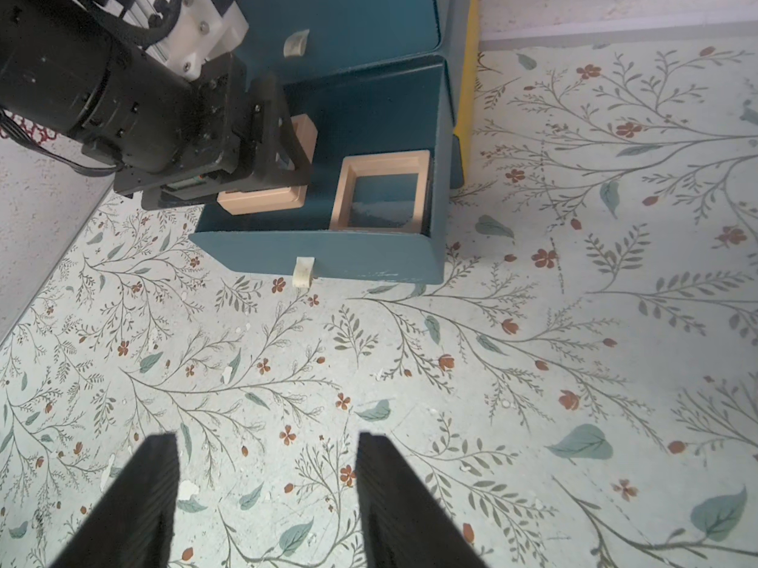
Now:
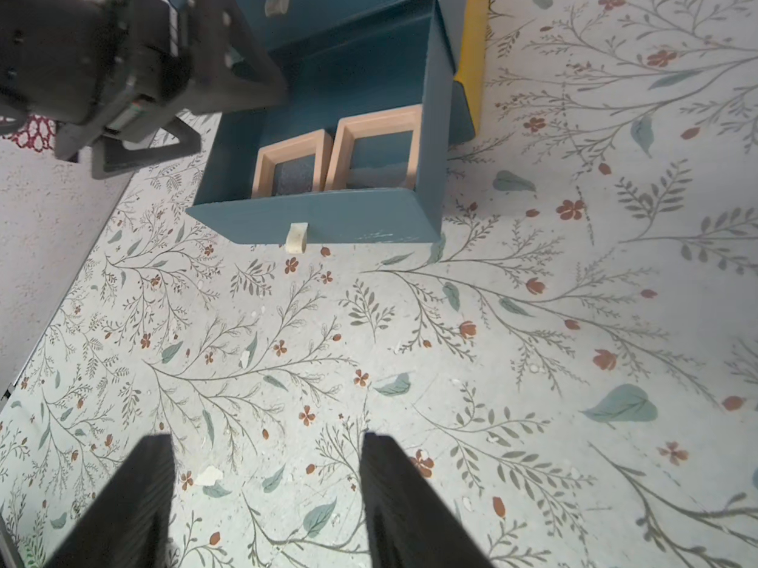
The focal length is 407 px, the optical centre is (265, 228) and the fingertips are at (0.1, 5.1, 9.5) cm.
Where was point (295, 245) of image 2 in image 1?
[303, 279]
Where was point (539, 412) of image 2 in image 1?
[508, 445]
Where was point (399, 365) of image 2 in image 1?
[380, 392]
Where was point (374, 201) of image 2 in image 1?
[387, 244]
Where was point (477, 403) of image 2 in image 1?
[452, 433]
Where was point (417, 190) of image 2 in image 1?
[431, 238]
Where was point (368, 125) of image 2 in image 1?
[371, 165]
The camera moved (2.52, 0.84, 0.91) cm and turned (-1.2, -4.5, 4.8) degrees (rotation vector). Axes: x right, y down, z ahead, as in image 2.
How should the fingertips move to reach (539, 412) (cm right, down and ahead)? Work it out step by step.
Match in image 1: (508, 445)
Lens distortion: small
Corrected for the turn = (508, 445) rotated by (1.2, 4.5, -4.8) degrees = (569, 422)
Shift in x = 569 - 539 = 30 px
Pixels from centre = 569 - 265 = 304 px
Depth = (focal length * move right - pixels from centre * move ahead) / shift = (407 * 2.52 - 304 * 0.91) / 30 = (1025.64 - 276.64) / 30 = 749 / 30 = 25.0 cm
Right of the camera: about 16.8 cm
Down from the camera: about 10.6 cm
From the fingertips = (right, down, depth) - fingertips = (16.8, 10.6, 25.0) - (0.1, 5.1, 9.5) = (16.7, 5.5, 15.5) cm
Between the fingers? no
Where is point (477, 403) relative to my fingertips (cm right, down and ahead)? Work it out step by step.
Match in image 1: (452, 433)
Lens distortion: small
Corrected for the turn = (452, 433) rotated by (1.2, 4.5, -4.8) degrees = (507, 413)
Shift in x = 507 - 477 = 30 px
Pixels from centre = 507 - 265 = 242 px
Depth = (focal length * move right - pixels from centre * move ahead) / shift = (407 * 2.52 - 242 * 0.91) / 30 = (1025.64 - 220.22) / 30 = 805.42 / 30 = 26.8 cm
Right of the camera: about 14.0 cm
Down from the camera: about 10.7 cm
From the fingertips = (right, down, depth) - fingertips = (14.0, 10.7, 26.8) - (0.1, 5.1, 9.5) = (13.9, 5.6, 17.3) cm
Between the fingers? no
